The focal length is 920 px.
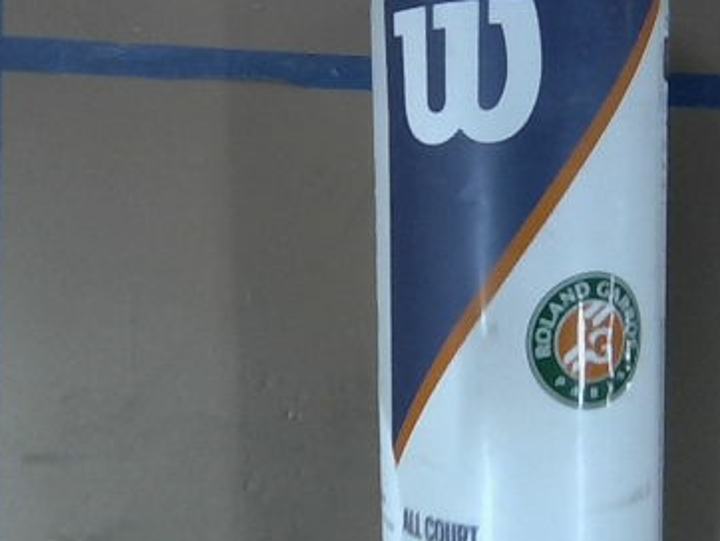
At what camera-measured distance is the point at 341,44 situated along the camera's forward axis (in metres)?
0.270

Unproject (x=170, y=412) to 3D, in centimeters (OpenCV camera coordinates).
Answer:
(-5.7, 4.3, 28.1)

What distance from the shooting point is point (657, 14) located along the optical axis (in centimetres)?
20.5

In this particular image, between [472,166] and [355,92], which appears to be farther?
[355,92]

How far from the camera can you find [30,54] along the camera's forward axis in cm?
27.5

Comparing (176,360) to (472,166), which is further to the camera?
(176,360)

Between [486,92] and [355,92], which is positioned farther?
[355,92]

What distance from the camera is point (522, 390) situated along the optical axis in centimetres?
20.4

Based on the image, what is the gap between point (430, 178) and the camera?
20.5 cm

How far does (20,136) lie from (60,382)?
73 mm

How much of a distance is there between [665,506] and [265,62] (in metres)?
0.179

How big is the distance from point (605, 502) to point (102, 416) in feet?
0.503

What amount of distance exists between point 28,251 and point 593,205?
168 mm

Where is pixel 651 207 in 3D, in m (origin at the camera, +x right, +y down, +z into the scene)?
(0.067, -0.014, 0.207)

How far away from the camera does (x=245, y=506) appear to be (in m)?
0.282

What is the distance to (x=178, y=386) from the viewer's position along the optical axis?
11.04 inches

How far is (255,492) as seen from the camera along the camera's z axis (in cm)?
28.2

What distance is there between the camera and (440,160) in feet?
0.668

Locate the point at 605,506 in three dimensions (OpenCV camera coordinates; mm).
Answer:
(56, 54, 206)

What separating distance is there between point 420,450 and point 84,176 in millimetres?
132

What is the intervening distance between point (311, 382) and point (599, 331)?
0.341 ft
